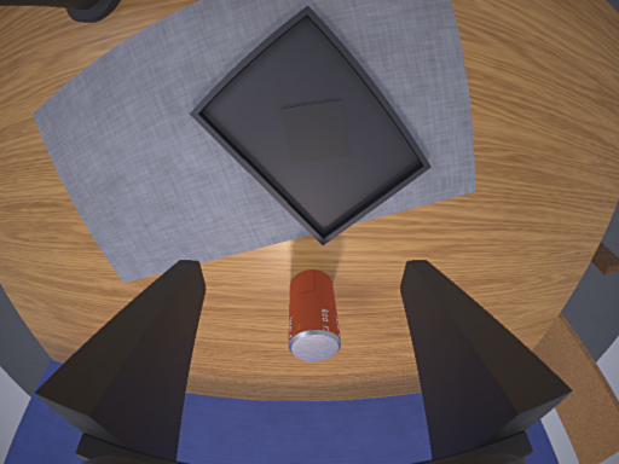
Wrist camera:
Operator: Compute the depth of the tray at (304, 80) in camera coordinates. I need it in cm. Digits only.
Robot: 28.6
Operator: Straight-line distance, the can at (313, 317) to pixel (502, 42) (cm)? Digits only.
Robot: 42.9
Operator: depth from camera for the can at (313, 317)
I need it in cm. Digits only.
Robot: 34.1
Operator: quick check: pixel (165, 251) or pixel (443, 53) closer to cam?
Robot: pixel (443, 53)
